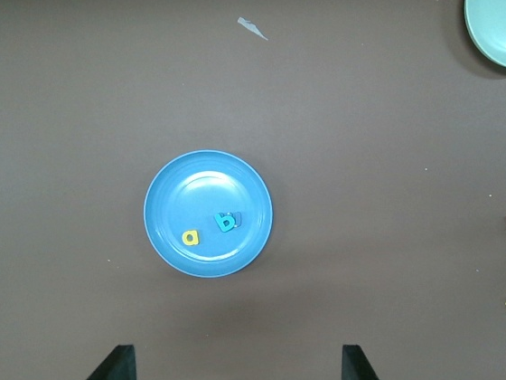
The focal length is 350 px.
Measured sideways from the fingers, the position of the blue plate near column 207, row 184 is 8 cm left.
Viewed through the wrist-mounted camera, the blue plate is displaced vertically from the gripper's boresight by 8 cm up.
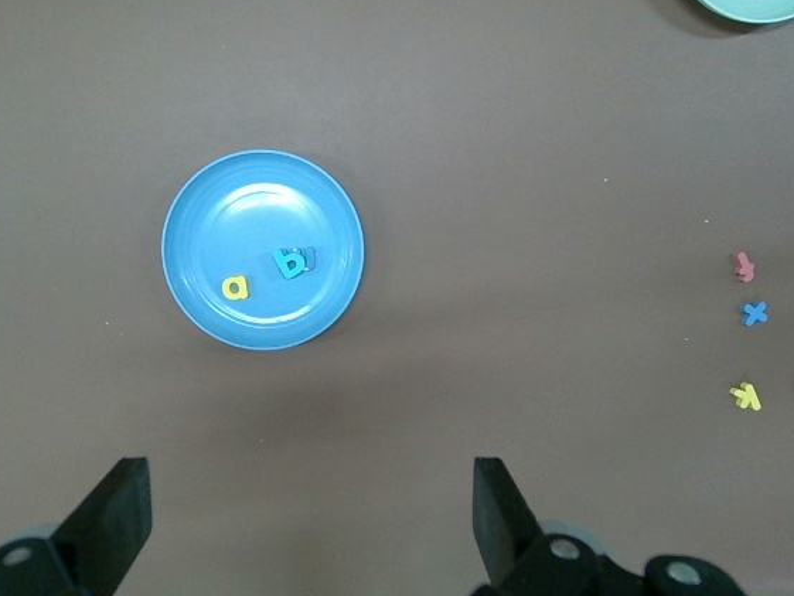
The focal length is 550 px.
Measured sideways from the fingers, the position of the blue plate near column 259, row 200 is 8 cm left.
Viewed through the wrist-mounted camera, the blue plate is displaced vertically from the gripper's boresight by 9 cm up.
